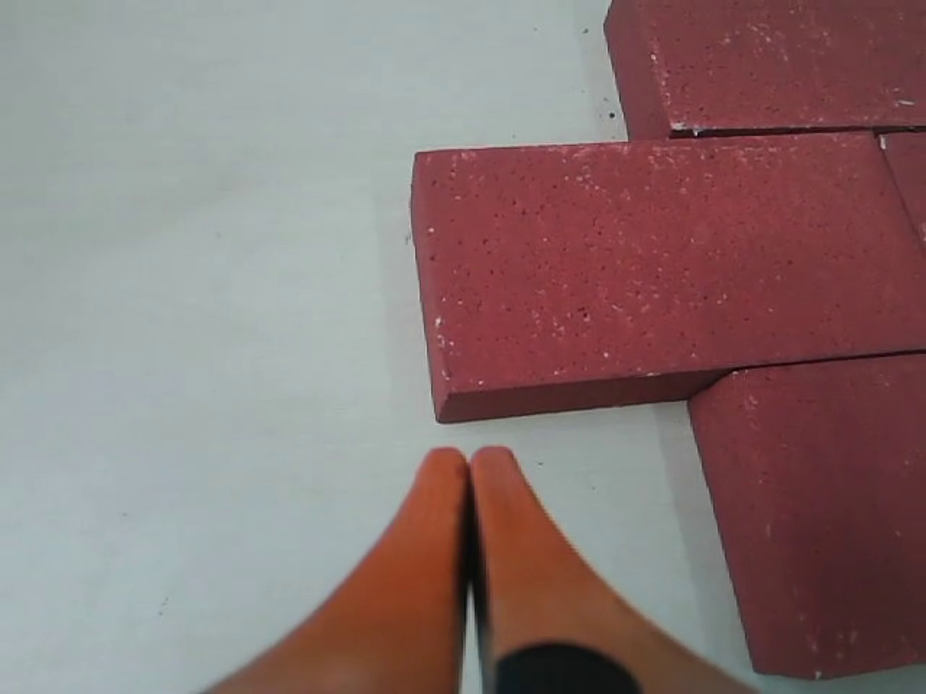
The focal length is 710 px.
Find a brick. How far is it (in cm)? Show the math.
Position in the image: (618, 273)
Endpoints: (659, 142), (684, 398)
Apparent span = √((684 − 659)² + (398 − 142)²) = 257 px
True span ≈ 12.6 cm
Distance from the camera = focal length × true span / apparent span = 710 × 12.6 / 257 = 34.8 cm
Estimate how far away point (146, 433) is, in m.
0.316
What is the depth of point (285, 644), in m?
0.066
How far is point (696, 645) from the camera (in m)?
0.308
